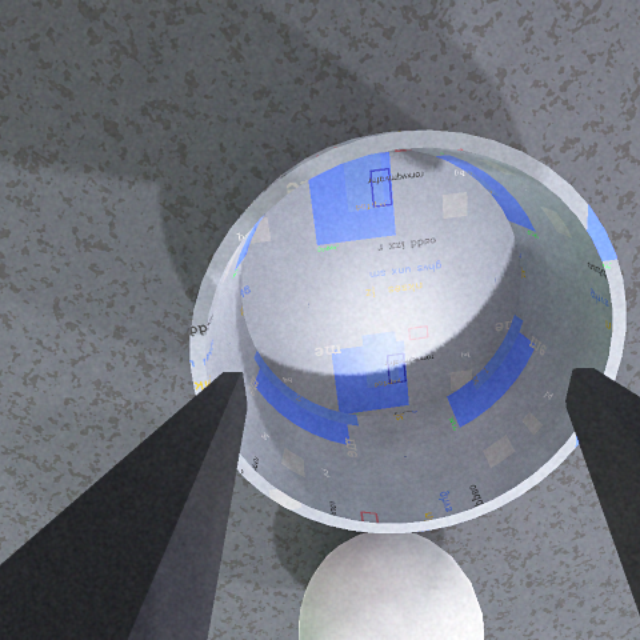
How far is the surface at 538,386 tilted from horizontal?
85°.
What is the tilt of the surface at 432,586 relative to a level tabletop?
75°.
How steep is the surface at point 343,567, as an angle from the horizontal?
87°.
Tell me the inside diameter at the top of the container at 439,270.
4.1 inches.
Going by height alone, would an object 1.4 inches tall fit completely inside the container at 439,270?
Yes.
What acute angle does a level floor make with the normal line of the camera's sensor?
68°.
